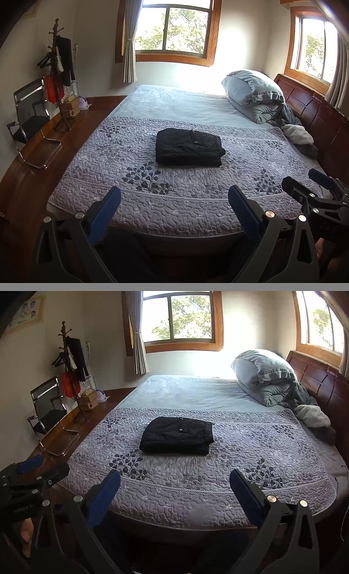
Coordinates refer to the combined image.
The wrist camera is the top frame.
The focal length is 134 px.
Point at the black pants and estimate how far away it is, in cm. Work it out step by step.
Position in the image: (189, 147)
Endpoints: (155, 146), (222, 147)
Apparent size = sqrt((222 - 155)^2 + (147 - 146)^2) = 67 px
Physical size: about 33.7 cm
Depth = focal length * physical size / apparent size = 134 * 33.7 / 67 = 67.4 cm
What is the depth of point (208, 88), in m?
2.135
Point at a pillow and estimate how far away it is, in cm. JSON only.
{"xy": [253, 94], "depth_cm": 102.5}
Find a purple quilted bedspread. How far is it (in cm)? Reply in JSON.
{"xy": [152, 196], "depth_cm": 48.0}
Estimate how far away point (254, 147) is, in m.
0.781
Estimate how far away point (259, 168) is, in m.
0.628
